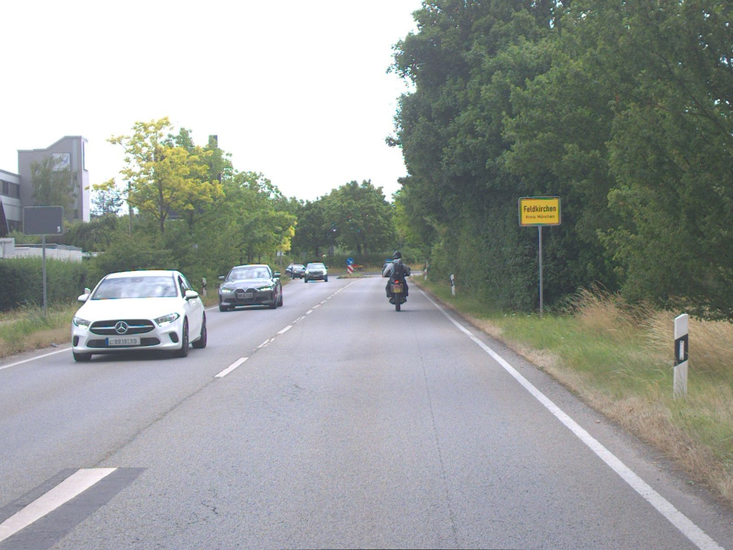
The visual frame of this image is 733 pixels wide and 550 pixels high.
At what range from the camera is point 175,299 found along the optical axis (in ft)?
84.5

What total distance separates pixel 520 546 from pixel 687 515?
1.36 meters

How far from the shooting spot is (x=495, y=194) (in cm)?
4386

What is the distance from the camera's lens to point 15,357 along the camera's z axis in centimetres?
2605

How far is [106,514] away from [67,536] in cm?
72

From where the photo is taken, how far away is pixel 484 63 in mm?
44044

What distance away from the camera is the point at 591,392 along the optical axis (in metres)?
17.3

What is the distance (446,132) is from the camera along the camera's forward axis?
41.7 metres

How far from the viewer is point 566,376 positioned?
1974 centimetres

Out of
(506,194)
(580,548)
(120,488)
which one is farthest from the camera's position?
(506,194)

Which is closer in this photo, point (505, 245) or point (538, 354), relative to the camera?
point (538, 354)

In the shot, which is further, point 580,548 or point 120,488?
point 120,488

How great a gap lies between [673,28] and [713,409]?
5.60 m

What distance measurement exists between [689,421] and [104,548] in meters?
6.17

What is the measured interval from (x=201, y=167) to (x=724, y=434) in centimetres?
4890

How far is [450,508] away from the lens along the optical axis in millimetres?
9545

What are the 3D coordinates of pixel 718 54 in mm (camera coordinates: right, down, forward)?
(4010, -2488, 17797)

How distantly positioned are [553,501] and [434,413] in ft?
17.9

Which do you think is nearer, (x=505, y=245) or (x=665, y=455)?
(x=665, y=455)

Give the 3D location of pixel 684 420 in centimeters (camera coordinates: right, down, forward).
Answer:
(263, 119, 1292)

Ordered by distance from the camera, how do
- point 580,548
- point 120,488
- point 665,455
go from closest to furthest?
point 580,548
point 120,488
point 665,455

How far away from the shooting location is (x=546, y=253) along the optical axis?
39.1m

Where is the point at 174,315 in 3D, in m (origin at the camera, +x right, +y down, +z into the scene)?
(-3.07, 0.64, 25.16)
